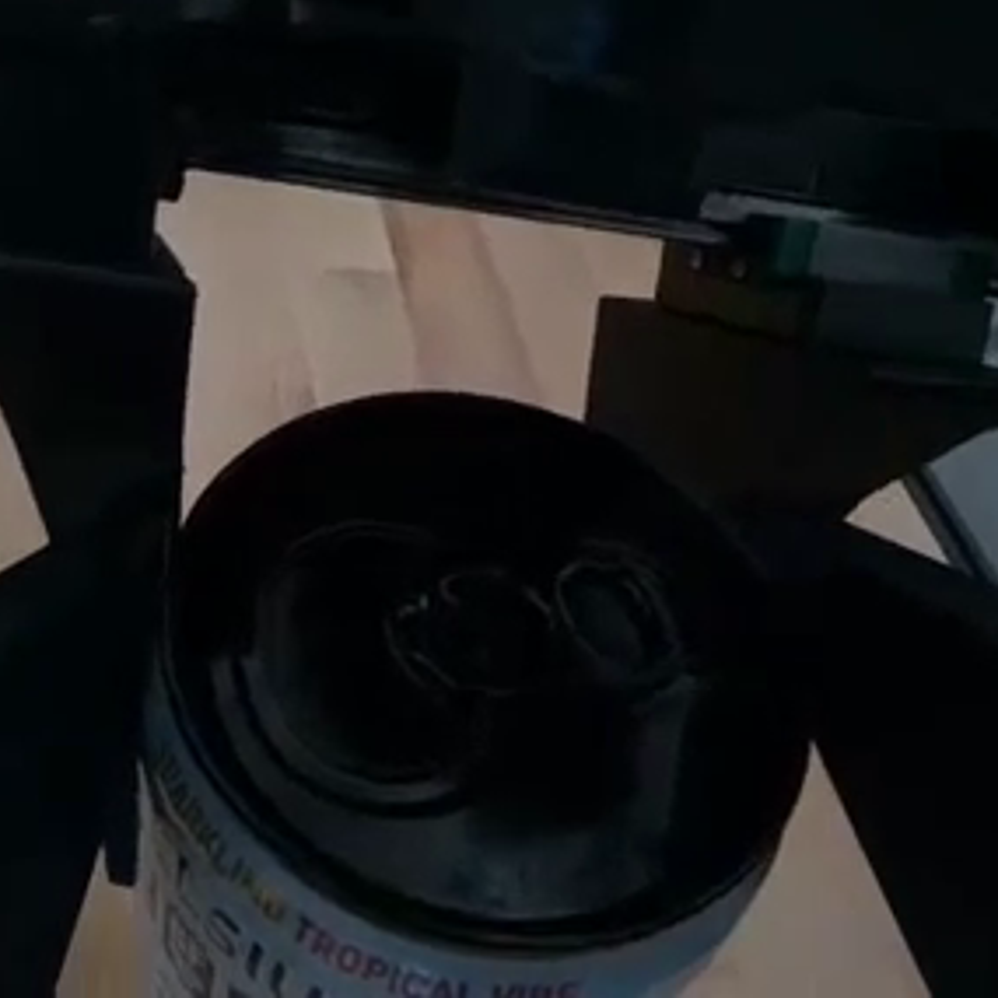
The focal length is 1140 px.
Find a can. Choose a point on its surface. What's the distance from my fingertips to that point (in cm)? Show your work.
Where the fingertips would meet: at (487, 578), depth: about 11.0 cm
Can: at (481, 747), depth: about 8.9 cm
Forward = object depth - fingertip depth = 8.9 - 11.0 = -2.1 cm
Right of the fingertips: about -0.2 cm
Down from the fingertips: about 1.0 cm
Total distance = sqrt(forward^2 + right^2 + down^2) = sqrt((-2.1)^2 + (-0.2)^2 + 1.0^2) = 2.3 cm
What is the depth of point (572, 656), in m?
0.10
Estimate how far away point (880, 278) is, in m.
0.12
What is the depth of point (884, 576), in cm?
9.1
